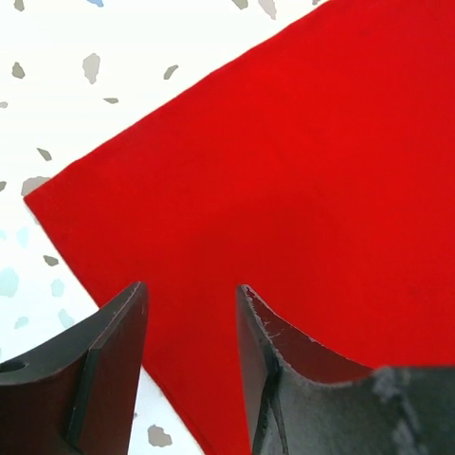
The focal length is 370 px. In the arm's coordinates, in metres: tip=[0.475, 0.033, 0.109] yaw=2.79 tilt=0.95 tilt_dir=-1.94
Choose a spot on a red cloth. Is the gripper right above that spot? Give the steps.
Red cloth: pixel (328, 174)
Going straight down, the gripper lands at: (192, 284)
Offset right in the image ≈ 0.093 m
Offset up in the image ≈ 0.075 m
Image right, in the arm's axes = (cos(yaw), sin(yaw)) = (cos(2.79), sin(2.79)) = (-0.939, 0.344)
Image up, in the arm's axes = (-sin(yaw), cos(yaw)) = (-0.344, -0.939)
Move = offset right × image right + offset up × image up = 0.093 × (-0.939, 0.344) + 0.075 × (-0.344, -0.939) = (-0.113, -0.038) m
Goal = tip + move = (0.475, 0.033) + (-0.113, -0.038) = (0.362, -0.005) m
Length of the move = √((-0.113)² + (-0.038)²) = 0.119 m
Lined up (within 0.02 m)? 0.119 ≥ 0.02, so no
